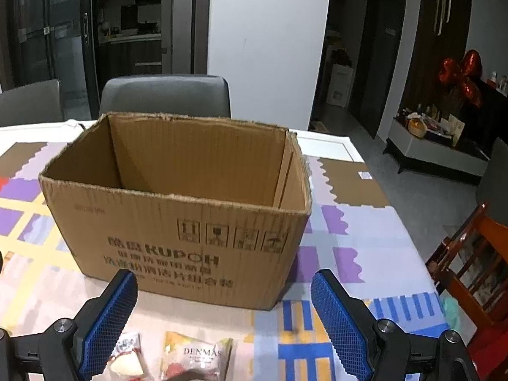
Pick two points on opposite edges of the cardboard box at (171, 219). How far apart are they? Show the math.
Actual size ~ 20.2 cm
Opposite edges: (161, 294), (186, 116)
Size in pixels = sqrt((186 - 161)**2 + (294 - 116)**2) = 180 px
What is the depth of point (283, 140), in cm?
28.9
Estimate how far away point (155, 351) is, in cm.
22.6
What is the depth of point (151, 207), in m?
0.183
